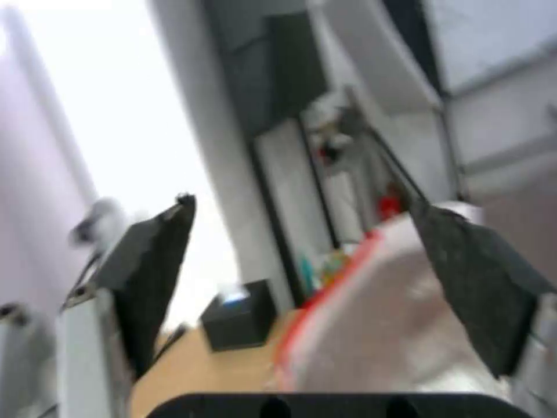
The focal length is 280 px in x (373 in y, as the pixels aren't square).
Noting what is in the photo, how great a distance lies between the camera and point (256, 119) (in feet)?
2.914

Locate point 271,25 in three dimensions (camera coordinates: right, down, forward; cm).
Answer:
(-3.1, -51.4, 107.8)

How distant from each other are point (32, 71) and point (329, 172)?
1.476m

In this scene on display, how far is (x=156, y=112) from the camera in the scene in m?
0.862

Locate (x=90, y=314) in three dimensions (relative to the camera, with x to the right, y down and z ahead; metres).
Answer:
(-0.047, 0.021, 0.069)

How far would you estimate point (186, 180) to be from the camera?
892 millimetres

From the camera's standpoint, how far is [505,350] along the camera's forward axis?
7.9 centimetres

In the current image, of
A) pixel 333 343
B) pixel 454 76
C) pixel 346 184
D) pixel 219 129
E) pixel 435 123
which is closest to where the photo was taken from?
pixel 333 343

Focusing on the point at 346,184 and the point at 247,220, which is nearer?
the point at 247,220

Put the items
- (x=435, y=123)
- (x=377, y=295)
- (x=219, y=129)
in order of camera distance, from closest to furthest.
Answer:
1. (x=377, y=295)
2. (x=219, y=129)
3. (x=435, y=123)

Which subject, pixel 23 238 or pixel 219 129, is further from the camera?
pixel 23 238

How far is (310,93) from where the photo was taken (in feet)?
4.188

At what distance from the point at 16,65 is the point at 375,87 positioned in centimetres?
172.3

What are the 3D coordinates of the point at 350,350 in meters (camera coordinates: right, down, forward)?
(0.069, 0.106, 0.270)

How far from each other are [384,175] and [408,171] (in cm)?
21.6

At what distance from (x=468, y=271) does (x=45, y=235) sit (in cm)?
150.3

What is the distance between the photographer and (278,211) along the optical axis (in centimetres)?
96.3

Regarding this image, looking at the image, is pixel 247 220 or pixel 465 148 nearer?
pixel 247 220

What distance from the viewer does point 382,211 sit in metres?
2.629

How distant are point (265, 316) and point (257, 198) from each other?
0.356 m

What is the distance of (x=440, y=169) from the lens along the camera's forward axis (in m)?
2.642

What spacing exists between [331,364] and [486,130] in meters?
2.836

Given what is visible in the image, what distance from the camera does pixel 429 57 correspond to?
1.497 metres
